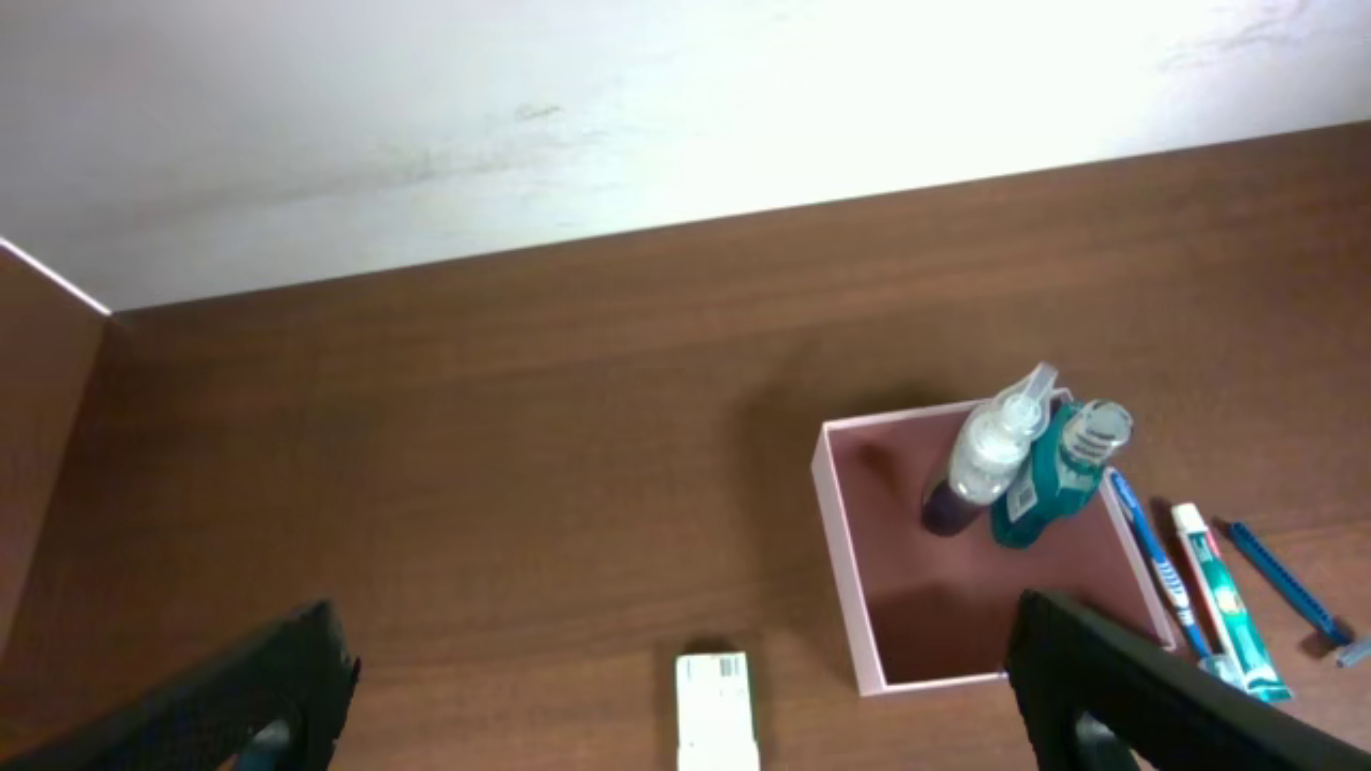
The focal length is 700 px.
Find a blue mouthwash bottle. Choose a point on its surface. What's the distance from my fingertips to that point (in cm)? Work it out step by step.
Where the fingertips would meet: at (682, 633), depth ≈ 9.5 cm
Blue mouthwash bottle: at (1059, 478), depth ≈ 45.7 cm
Ahead = object depth - fingertip depth = 45.7 - 9.5 = 36.2 cm
Right of the fingertips ≈ 24.5 cm
Down from the fingertips ≈ 2.7 cm
Distance = √(ahead² + right² + down²) = √(36.2² + 24.5² + 2.7²) = 43.8 cm
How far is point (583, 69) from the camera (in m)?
0.574
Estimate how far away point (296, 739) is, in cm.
8.3
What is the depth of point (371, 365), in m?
0.699
